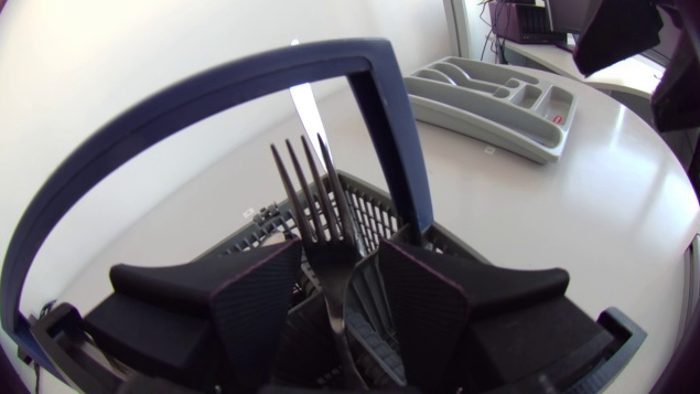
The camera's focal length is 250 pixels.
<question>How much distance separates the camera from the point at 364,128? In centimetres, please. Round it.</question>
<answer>It's about 47 cm away.</answer>
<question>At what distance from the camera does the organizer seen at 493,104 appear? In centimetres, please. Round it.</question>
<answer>Approximately 35 cm.</answer>
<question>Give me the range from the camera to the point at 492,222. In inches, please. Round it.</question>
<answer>9 in or so.</answer>
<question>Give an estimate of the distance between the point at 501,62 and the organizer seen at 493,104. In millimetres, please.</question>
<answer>About 1003 mm, straight-line.</answer>
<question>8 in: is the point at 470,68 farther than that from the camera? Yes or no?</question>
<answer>Yes.</answer>
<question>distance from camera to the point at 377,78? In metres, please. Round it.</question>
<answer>It's 0.07 m away.</answer>
